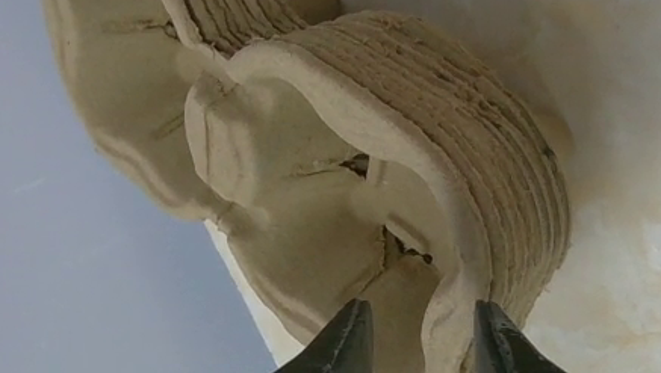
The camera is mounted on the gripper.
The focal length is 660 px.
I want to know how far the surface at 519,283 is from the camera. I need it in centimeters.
Around 15.9 cm

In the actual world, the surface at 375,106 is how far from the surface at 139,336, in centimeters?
Around 35.4 cm

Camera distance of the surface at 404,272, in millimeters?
Around 238 mm

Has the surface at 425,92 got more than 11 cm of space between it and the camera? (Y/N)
Y

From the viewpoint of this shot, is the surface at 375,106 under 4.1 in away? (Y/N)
N

